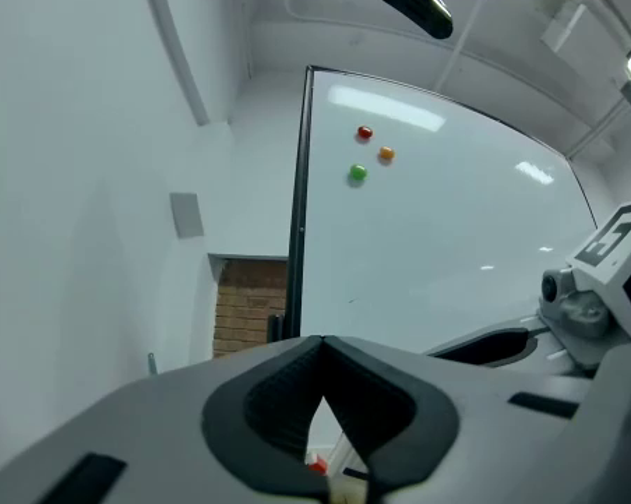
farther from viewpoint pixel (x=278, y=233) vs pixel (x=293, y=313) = pixel (x=278, y=233)
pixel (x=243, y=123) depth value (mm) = 1191
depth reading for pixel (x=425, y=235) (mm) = 305
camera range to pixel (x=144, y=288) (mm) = 686
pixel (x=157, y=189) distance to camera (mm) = 724
